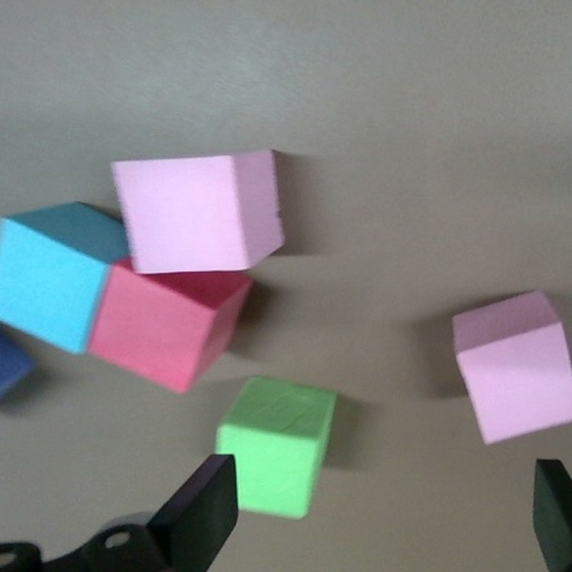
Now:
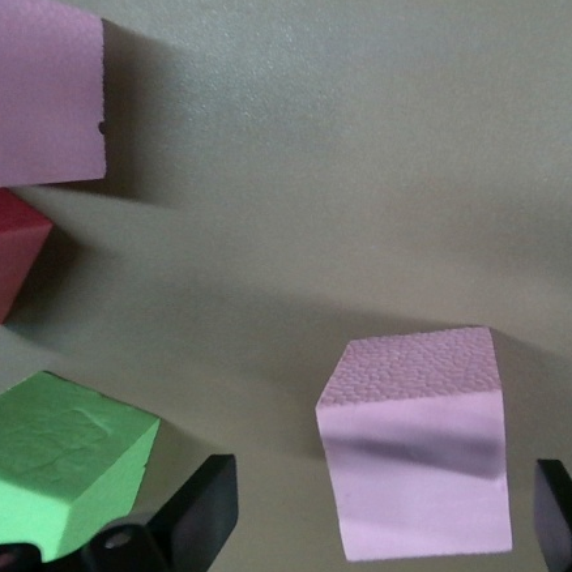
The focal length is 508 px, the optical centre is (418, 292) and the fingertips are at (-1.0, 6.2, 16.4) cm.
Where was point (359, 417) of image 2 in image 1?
[480, 354]
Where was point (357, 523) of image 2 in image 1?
[489, 418]
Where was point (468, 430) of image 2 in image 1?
[542, 350]
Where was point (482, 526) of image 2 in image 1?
[563, 406]
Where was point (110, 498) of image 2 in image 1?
[323, 443]
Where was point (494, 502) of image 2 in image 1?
[567, 390]
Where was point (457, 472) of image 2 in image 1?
[542, 377]
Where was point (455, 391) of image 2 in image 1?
[529, 329]
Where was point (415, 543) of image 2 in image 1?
[526, 424]
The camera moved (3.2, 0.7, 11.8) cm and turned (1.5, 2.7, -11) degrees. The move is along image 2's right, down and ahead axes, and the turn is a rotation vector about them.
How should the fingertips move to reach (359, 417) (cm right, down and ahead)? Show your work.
Match in image 1: (480, 354)
Lens distortion: small
With the camera's turn undone = (480, 354) rotated by (-1.5, -2.7, 11) degrees = (442, 376)
Shift in x = 442 - 359 = 83 px
Pixels from centre = 442 - 418 = 24 px
Depth = (focal length * move right - pixels from centre * move ahead) / shift = (508 * 3.2 - 24 * 11.8) / 83 = (1625.6 - 283.2) / 83 = 1342.4 / 83 = 16.2 cm
Right of the camera = (x - centre x) * depth / focal length = (359 - 418) * 16.2 / 508 = -1.9 cm
Down from the camera = (y - centre y) * depth / focal length = (417 - 292) * 16.2 / 508 = 4.0 cm
From the fingertips = (right, down, depth) - fingertips = (-1.9, 4.0, 16.2) - (-1.0, 6.2, 16.4) = (-0.9, -2.2, -0.2) cm
Would the fingertips close on that exact spot? no
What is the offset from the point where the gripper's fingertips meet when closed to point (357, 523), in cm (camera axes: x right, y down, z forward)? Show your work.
Match in image 1: (489, 418)
Lens distortion: small
With the camera's turn undone = (489, 418) rotated by (-1.5, -2.7, 11) degrees = (439, 441)
Shift in x = 439 - 357 = 82 px
Pixels from centre = 439 - 418 = 21 px
Depth = (focal length * move right - pixels from centre * move ahead) / shift = (508 * 3.2 - 21 * 11.8) / 82 = (1625.6 - 247.8) / 82 = 1377.8 / 82 = 16.8 cm
Right of the camera = (x - centre x) * depth / focal length = (357 - 418) * 16.8 / 508 = -2.0 cm
Down from the camera = (y - centre y) * depth / focal length = (523 - 292) * 16.8 / 508 = 7.6 cm
From the fingertips = (right, down, depth) - fingertips = (-2.0, 7.6, 16.8) - (-1.0, 6.2, 16.4) = (-1.0, 1.4, 0.4) cm
Would the fingertips close on that exact spot? maybe
